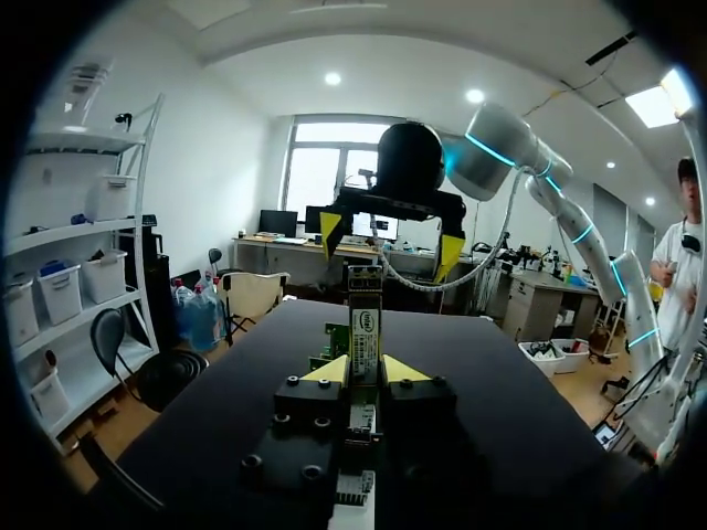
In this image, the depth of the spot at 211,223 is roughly 2.2 m.
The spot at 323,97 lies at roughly 2.3 m from the camera.
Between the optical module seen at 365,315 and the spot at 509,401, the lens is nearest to the optical module seen at 365,315.
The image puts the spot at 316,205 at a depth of 3.2 m.
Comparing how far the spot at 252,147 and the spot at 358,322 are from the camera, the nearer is the spot at 358,322.
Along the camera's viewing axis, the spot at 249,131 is 2.4 m out.
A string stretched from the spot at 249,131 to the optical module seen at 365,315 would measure 3.3 m.
